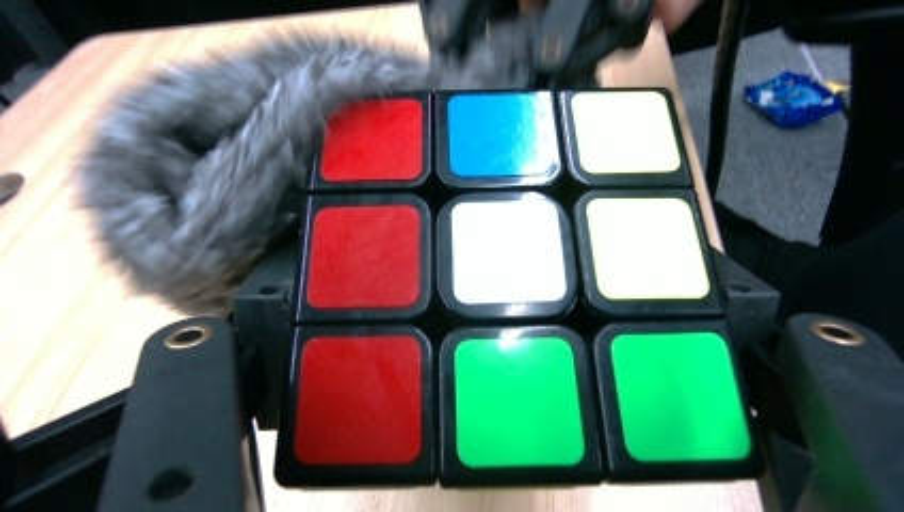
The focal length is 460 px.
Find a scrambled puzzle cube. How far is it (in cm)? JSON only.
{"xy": [510, 282], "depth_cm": 7.2}
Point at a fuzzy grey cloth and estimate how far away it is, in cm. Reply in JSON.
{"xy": [190, 193], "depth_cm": 9.6}
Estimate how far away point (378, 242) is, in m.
0.075
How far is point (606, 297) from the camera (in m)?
0.070
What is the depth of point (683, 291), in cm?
7.0
